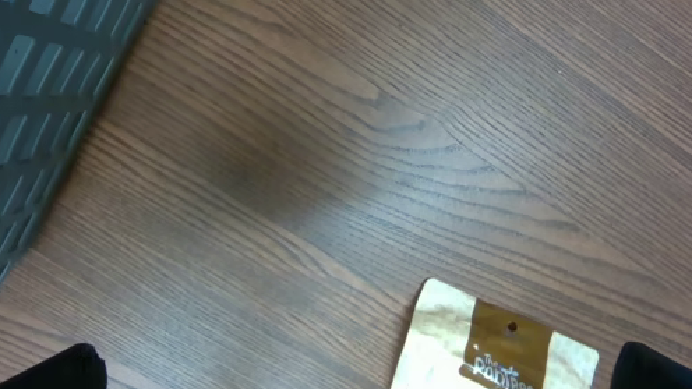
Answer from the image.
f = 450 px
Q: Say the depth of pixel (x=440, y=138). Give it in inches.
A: About 13.2 inches.
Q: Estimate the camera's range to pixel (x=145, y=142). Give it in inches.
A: About 12.8 inches.
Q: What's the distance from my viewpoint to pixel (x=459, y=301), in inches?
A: Its depth is about 13.7 inches.
